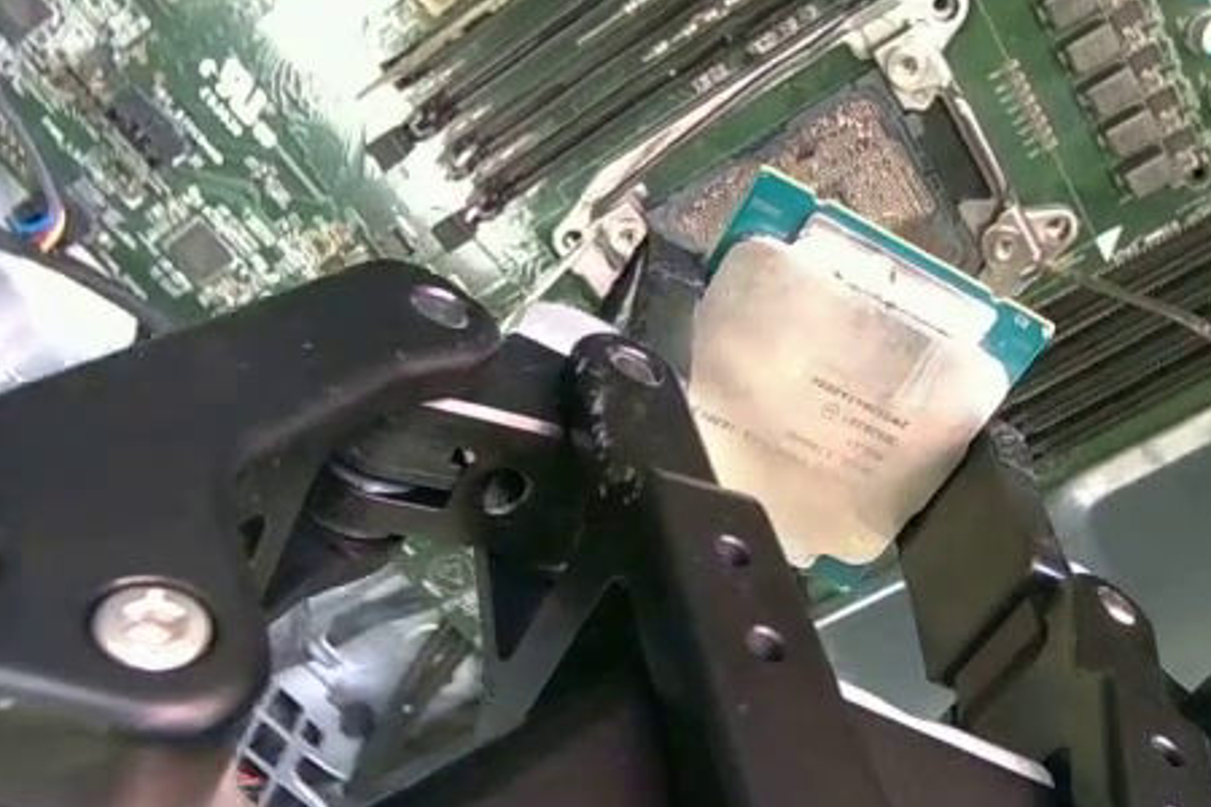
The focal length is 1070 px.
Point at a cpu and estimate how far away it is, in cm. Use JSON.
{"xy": [840, 402], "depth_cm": 14.6}
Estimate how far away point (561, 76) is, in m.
0.223
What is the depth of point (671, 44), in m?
0.222
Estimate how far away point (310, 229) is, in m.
0.242
